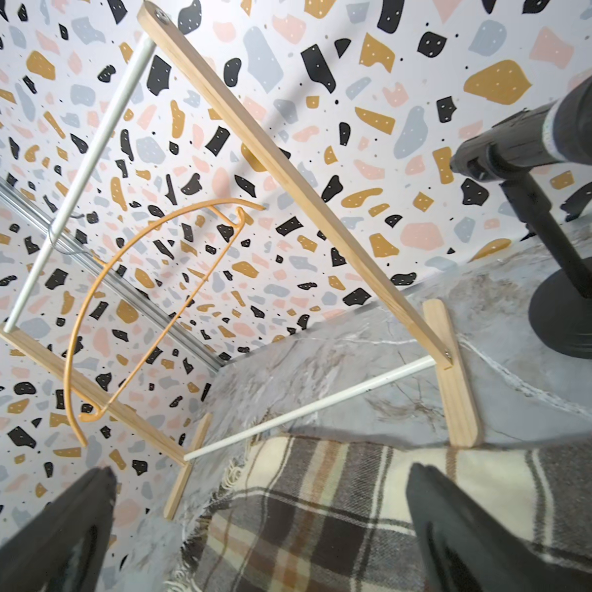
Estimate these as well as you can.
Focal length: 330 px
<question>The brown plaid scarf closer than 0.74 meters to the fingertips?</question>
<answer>Yes.</answer>
